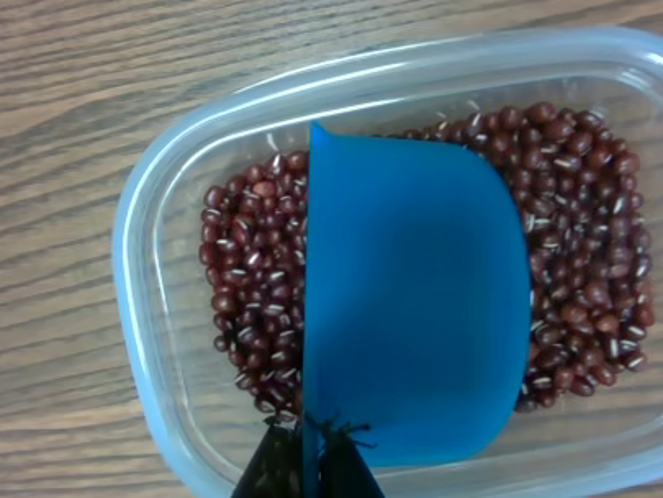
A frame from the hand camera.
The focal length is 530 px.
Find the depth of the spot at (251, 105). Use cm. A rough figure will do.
roughly 13 centimeters

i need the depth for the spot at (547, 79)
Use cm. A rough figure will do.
roughly 14 centimeters

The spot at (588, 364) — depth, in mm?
roughly 159 millimeters

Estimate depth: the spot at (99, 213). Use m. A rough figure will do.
roughly 0.21 meters

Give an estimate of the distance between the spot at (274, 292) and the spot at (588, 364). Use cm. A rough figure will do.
roughly 10 centimeters

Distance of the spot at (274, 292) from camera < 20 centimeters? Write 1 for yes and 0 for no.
1

